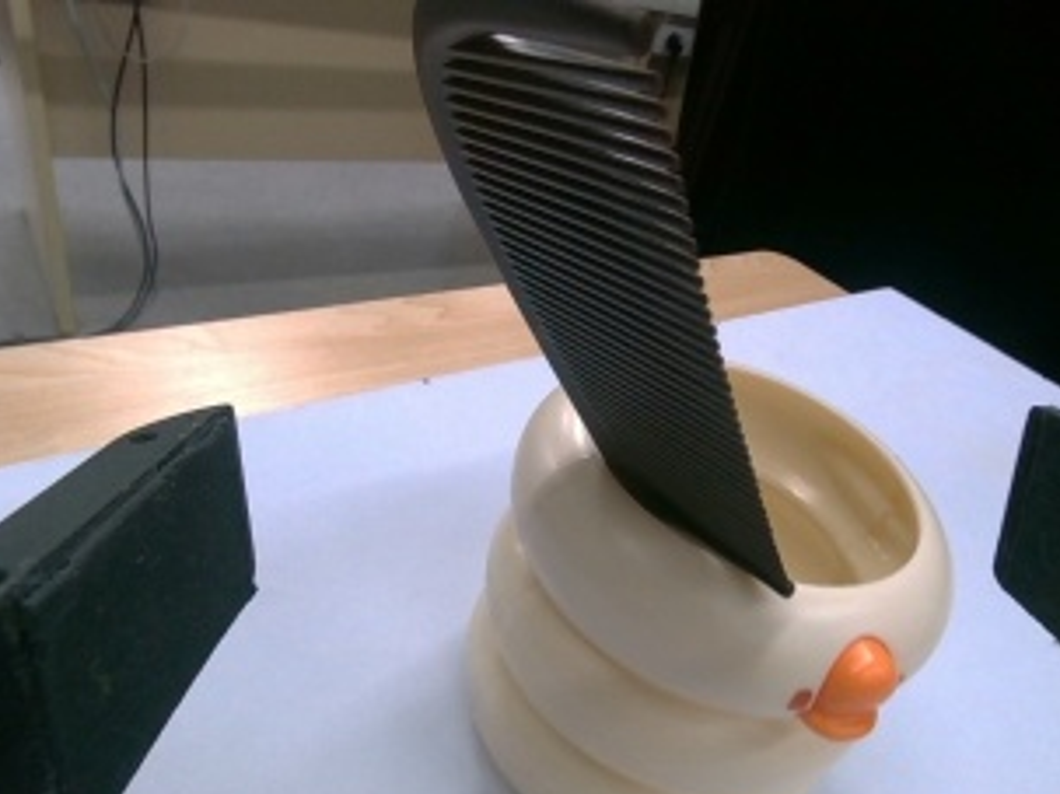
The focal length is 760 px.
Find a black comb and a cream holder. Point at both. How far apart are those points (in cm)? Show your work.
Black comb: at (540, 82), depth ≈ 7.8 cm
Cream holder: at (680, 690), depth ≈ 15.0 cm
Gap across the image ≈ 9.3 cm
Depth gap = 15.0 − 7.8 = 7.2 cm
Total distance = √(gap across the image² + depth gap²) = √(9.3² + 7.2²) = 11.8 cm
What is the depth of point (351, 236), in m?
1.971
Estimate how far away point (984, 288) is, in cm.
112.9
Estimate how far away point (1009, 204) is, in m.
1.076
